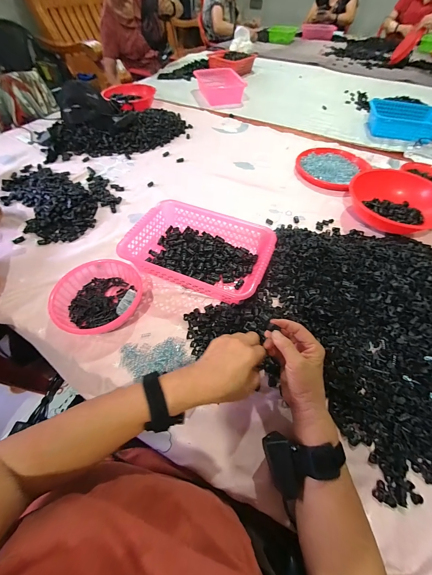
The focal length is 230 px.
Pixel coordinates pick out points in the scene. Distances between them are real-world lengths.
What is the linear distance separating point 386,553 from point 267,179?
33.53 inches

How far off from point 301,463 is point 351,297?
1.002ft

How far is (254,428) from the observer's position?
0.371 m

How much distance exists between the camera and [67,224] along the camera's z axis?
24.45 inches

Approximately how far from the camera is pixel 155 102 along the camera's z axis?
1.108 m

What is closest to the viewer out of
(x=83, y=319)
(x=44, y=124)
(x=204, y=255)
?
(x=83, y=319)

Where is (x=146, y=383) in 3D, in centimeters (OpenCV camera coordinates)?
(-9.2, 12.8, 30.9)

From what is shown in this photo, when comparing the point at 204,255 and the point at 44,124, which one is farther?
the point at 44,124

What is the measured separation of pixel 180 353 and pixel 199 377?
143 mm

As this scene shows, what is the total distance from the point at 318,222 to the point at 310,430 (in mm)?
544

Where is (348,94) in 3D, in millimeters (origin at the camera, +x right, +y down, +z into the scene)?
(744, -1089, 1315)

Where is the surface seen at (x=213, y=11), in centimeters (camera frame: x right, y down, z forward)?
(-2.4, -227.9, 192.5)

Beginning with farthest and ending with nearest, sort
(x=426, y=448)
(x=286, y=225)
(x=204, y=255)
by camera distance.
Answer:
1. (x=286, y=225)
2. (x=204, y=255)
3. (x=426, y=448)

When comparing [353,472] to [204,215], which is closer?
[353,472]

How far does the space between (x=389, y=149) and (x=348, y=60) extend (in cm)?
146.7

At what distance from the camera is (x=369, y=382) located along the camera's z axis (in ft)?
1.331

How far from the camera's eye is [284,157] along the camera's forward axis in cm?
90.7

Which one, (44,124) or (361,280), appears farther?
(44,124)

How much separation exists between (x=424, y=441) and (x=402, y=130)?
1.213 m

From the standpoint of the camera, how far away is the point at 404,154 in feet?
3.049

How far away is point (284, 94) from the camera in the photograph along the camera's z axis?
4.156ft

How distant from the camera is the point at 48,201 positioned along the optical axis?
2.135 ft

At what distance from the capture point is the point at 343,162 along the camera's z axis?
82.7cm
